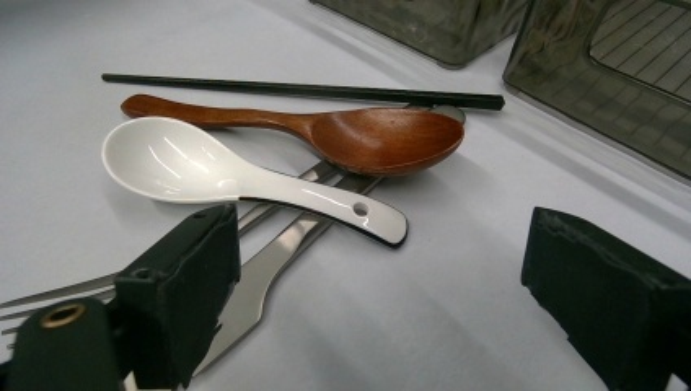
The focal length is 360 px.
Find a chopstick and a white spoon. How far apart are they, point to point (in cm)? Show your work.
Chopstick: pixel (471, 101), depth ≈ 18.4 cm
White spoon: pixel (167, 160), depth ≈ 15.8 cm
Gap in the image plane ≈ 14.9 cm
Depth gap = 18.4 − 15.8 = 2.6 cm
Distance = √(gap in the image plane² + depth gap²) = √(14.9² + 2.6²) = 15.1 cm
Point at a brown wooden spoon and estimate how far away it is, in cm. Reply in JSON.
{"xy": [380, 142], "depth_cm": 14.9}
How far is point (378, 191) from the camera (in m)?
0.16
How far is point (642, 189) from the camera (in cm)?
15.4
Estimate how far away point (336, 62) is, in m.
0.22
